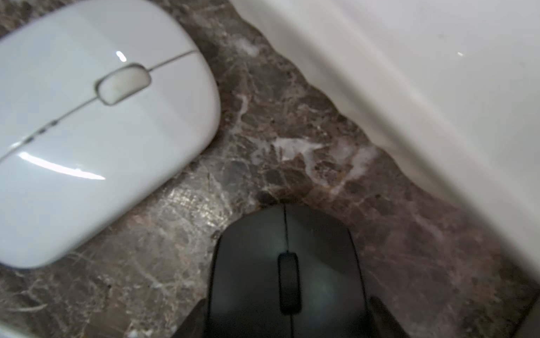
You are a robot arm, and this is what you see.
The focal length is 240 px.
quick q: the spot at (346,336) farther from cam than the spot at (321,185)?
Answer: No
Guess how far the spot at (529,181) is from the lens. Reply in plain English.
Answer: Around 95 mm.
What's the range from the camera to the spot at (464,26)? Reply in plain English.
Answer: About 90 mm from the camera.
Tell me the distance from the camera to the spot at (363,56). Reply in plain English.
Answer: Around 94 mm.
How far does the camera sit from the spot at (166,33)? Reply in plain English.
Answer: I'd estimate 85 mm.
